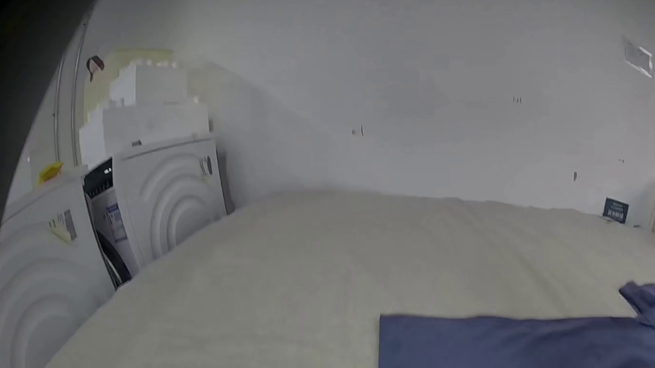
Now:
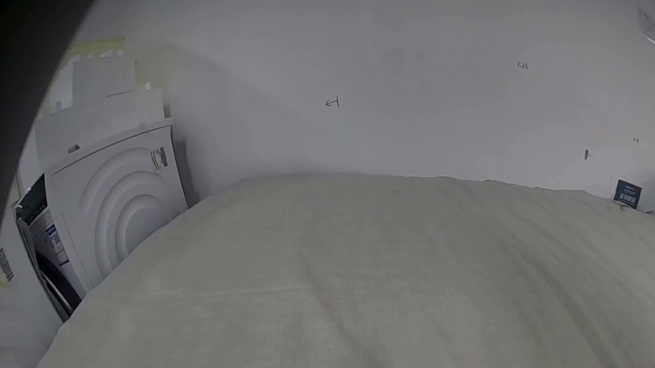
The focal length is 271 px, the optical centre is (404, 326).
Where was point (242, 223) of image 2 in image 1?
[290, 222]
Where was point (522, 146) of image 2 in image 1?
[518, 171]
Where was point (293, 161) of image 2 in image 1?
[322, 179]
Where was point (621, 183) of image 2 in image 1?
[608, 201]
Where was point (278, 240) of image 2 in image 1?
[324, 233]
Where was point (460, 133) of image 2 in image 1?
[464, 160]
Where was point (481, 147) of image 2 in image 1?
[482, 173]
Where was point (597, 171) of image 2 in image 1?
[585, 192]
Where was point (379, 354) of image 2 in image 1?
[404, 292]
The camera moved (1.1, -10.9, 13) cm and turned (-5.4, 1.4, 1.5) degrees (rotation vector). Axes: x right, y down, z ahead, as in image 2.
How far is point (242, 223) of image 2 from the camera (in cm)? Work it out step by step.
In image 1: (290, 222)
Lens distortion: too large to triangulate
Depth ≈ 46.8 cm
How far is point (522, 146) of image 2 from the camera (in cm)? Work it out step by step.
In image 1: (518, 171)
Lens distortion: too large to triangulate
Depth ≈ 79.5 cm
